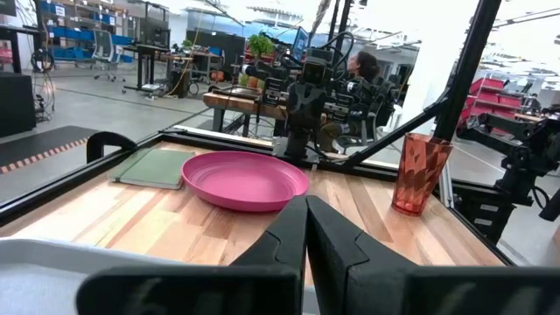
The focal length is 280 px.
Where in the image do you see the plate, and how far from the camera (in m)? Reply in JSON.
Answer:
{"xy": [244, 178], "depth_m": 0.605}

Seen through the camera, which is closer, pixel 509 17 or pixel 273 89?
pixel 273 89

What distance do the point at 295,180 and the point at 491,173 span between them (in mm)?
4250

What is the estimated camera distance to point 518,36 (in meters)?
4.677

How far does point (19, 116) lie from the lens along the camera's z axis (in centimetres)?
277.2

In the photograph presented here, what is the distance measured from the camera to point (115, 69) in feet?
19.526

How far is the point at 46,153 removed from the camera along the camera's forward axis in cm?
248.6

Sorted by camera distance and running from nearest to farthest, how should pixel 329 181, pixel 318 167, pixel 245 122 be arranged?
pixel 329 181
pixel 318 167
pixel 245 122

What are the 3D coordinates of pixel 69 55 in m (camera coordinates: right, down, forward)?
(-3.857, -1.894, 5.088)

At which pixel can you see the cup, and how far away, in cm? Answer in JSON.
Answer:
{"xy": [421, 173], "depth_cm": 55.3}

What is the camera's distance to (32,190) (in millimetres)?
405

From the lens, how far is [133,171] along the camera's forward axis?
539mm

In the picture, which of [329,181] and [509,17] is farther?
[509,17]

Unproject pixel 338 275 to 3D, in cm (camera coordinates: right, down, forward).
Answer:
(1.3, 2.7, 6.6)

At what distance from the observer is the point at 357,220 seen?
0.523 meters

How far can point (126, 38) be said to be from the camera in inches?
210.30

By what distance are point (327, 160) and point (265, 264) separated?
2.364ft

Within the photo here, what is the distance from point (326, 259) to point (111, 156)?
609 mm

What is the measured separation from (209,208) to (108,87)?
5911 millimetres
